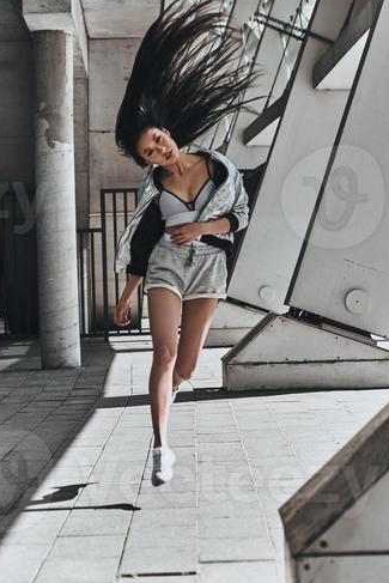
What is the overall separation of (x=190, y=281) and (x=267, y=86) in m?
12.8

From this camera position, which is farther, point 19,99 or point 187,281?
point 19,99

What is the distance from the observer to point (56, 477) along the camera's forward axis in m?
5.80

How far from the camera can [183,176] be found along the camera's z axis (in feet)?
18.1

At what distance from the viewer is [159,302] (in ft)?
18.0

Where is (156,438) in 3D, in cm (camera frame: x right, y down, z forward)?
(-18, 70, 533)

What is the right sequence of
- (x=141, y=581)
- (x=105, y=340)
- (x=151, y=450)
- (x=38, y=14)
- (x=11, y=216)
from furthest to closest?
1. (x=11, y=216)
2. (x=105, y=340)
3. (x=38, y=14)
4. (x=151, y=450)
5. (x=141, y=581)

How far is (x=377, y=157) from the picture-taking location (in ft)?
27.6

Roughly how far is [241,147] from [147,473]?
14.3m

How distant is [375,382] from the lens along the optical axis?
952 centimetres

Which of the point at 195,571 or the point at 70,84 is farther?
the point at 70,84

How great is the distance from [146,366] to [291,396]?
11.9ft

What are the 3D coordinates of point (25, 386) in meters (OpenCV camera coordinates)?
(-1.70, 0.95, 11.24)

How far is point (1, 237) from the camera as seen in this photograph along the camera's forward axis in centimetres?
2071

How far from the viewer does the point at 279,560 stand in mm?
3880

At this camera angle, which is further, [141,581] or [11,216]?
[11,216]

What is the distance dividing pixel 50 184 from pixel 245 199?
7.36 metres

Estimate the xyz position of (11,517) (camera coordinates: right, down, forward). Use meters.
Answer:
(-0.78, 0.96, 4.82)

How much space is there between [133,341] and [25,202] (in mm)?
4511

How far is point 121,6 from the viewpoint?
15.7 m

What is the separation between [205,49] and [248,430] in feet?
8.54

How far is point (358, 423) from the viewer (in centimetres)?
731

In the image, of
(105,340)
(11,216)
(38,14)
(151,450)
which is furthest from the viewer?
(11,216)
